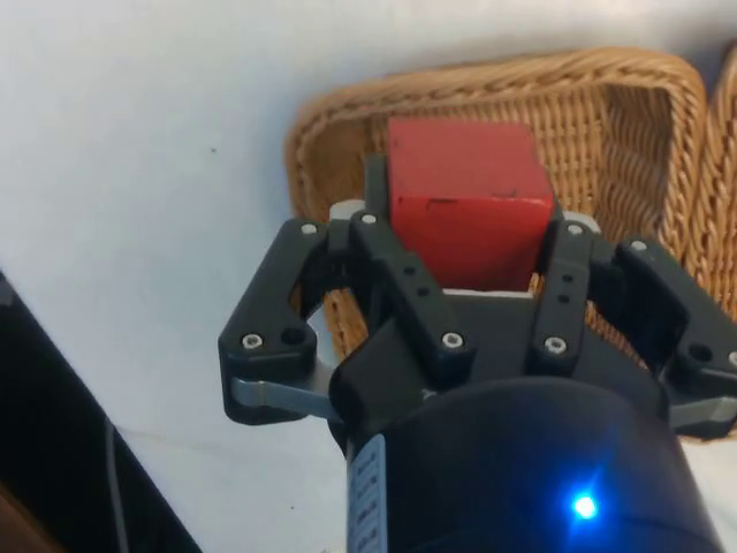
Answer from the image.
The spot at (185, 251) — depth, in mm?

Looks like 467 mm.

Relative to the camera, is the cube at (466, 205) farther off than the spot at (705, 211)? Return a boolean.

false

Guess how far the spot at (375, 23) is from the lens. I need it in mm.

It's roughly 356 mm from the lens.

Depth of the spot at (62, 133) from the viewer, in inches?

16 in.

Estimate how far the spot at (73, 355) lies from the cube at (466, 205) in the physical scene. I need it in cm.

Around 45 cm, point to point.

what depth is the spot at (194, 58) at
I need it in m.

Roughly 0.37 m from the viewpoint.

